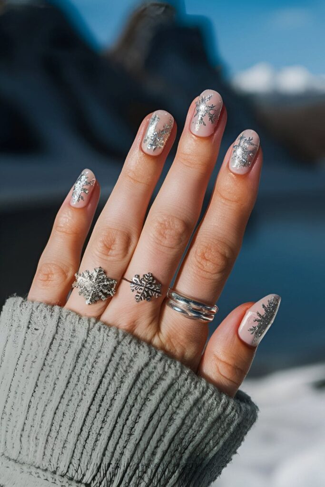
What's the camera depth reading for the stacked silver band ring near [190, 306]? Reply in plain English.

The stacked silver band ring near [190, 306] has a depth from the camera of 27.3 centimeters.

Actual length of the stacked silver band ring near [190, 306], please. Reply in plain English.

The length of the stacked silver band ring near [190, 306] is about 2.0 centimeters.

